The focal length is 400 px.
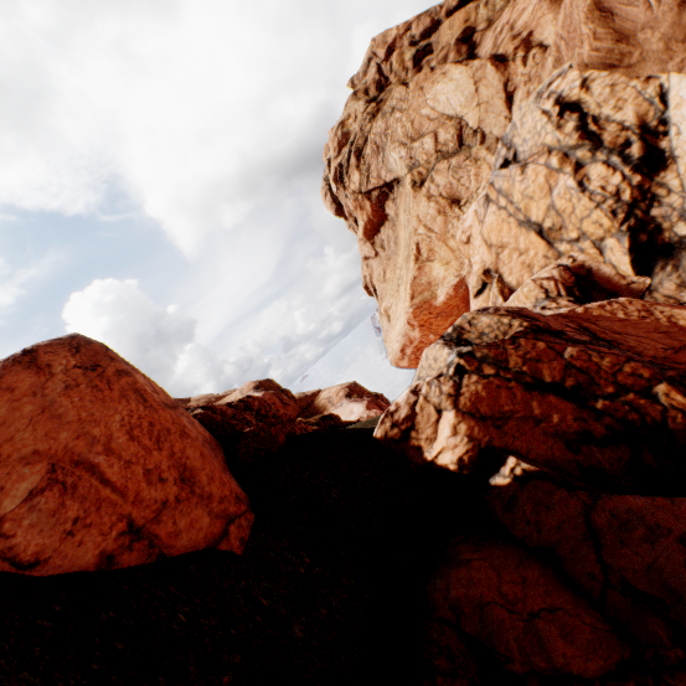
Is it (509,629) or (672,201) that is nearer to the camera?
(509,629)

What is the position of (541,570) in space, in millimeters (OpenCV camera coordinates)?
(3122, 3561, 6062)

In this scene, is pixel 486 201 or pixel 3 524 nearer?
pixel 3 524

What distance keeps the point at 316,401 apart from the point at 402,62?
129 ft

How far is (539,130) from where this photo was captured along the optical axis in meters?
16.0

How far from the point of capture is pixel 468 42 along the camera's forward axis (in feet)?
97.4

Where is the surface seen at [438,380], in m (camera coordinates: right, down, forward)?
(2.30, 0.89, 9.40)

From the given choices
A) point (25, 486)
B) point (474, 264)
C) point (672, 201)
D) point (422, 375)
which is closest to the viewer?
point (25, 486)

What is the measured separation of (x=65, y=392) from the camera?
6633 mm

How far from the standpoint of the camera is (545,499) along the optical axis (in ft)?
21.9

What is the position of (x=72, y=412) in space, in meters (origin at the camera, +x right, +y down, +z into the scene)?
(-4.31, 1.12, 6.46)

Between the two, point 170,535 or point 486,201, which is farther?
point 486,201

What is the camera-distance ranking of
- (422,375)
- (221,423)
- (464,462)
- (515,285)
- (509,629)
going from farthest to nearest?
(515,285)
(422,375)
(221,423)
(464,462)
(509,629)

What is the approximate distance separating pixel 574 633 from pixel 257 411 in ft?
26.6

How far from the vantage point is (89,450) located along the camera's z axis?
20.5 feet

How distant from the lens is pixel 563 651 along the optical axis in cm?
485

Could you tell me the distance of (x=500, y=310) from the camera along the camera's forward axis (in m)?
10.8

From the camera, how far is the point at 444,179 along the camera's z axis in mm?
27379

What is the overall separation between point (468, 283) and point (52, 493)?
910 inches

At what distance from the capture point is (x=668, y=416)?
302 inches

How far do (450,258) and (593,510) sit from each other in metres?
22.8

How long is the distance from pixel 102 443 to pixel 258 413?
4618 mm

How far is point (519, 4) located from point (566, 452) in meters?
31.8
